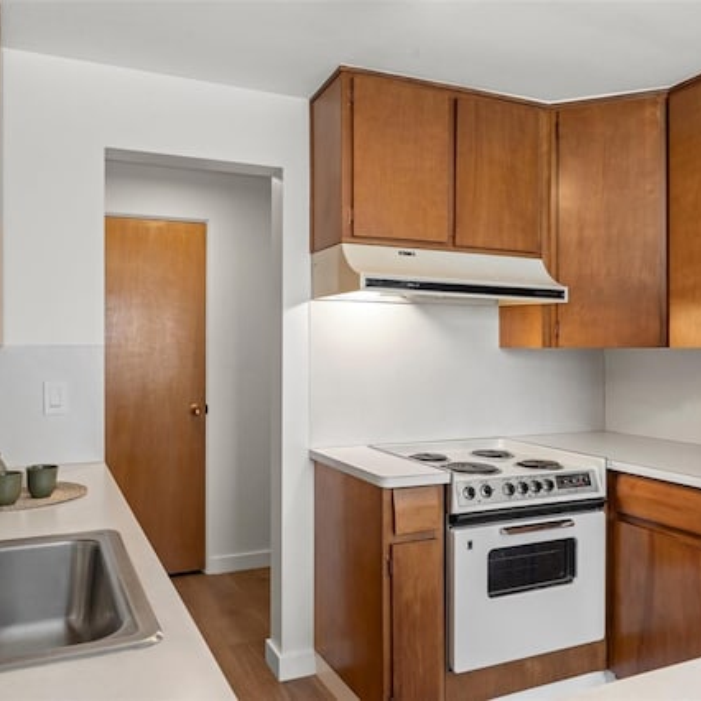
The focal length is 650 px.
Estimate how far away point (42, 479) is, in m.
1.767
